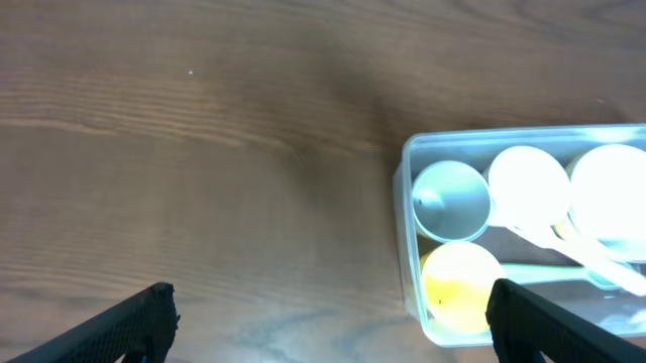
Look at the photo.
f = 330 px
Input: Given 9 inches, is the point at x=45, y=140 nearer the camera than that? True or false?
Output: False
Input: Which sits further from the lens, the point at x=538, y=141 or the point at x=555, y=118?
Output: The point at x=555, y=118
Input: How far is the point at x=45, y=140 from the point at x=386, y=151? Use inches.
Output: 16.3 inches
Input: Can you measure the point at x=464, y=91 to the point at x=555, y=118? Use inches.
Output: 4.9 inches
Input: Is the point at x=8, y=32 less than 40 inches from the camera? True or false?
Output: True
